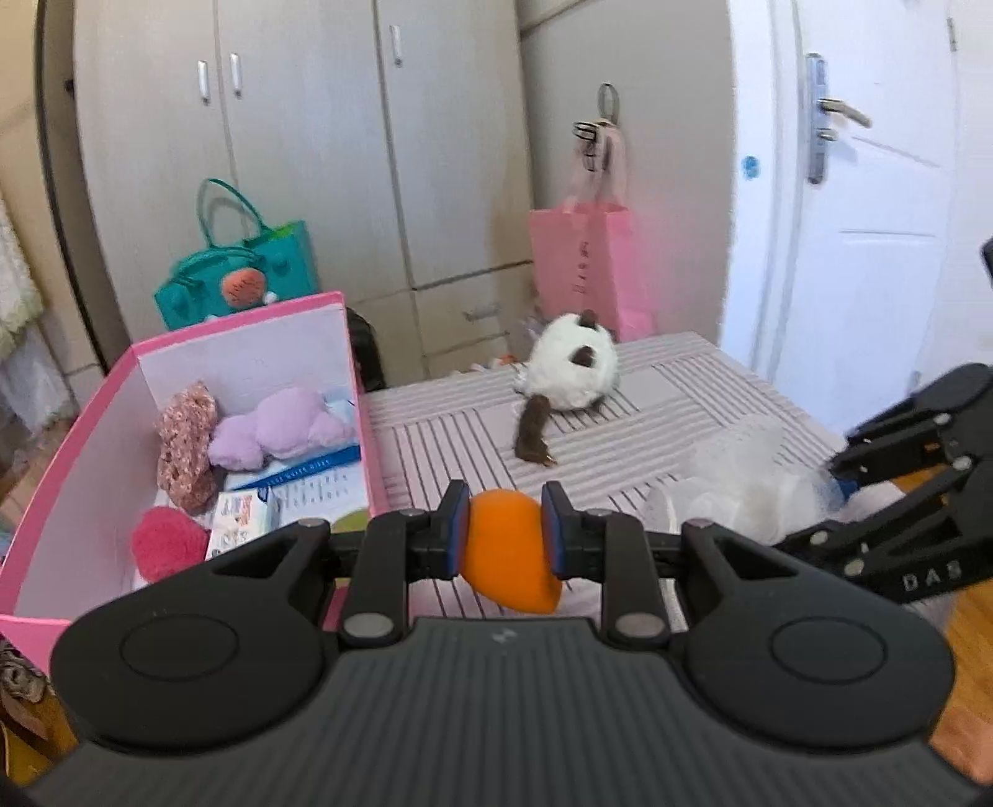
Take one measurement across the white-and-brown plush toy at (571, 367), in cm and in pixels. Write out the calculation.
Real size ≈ 11.9 cm
Edge pixels: (513, 443), (603, 326)
Size in pixels = √((603 − 513)² + (443 − 326)²) = 148 px
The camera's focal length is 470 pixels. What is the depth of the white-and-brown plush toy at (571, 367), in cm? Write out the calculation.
Depth = focal length × real size ÷ size in pixels = 470 × 11.9 ÷ 148 = 37.8 cm
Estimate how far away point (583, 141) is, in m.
0.784
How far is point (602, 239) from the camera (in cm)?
76.5
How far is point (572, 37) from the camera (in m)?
0.782
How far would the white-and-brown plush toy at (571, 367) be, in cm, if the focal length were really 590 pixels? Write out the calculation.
Depth = focal length × real size ÷ size in pixels = 590 × 11.9 ÷ 148 = 47.4 cm
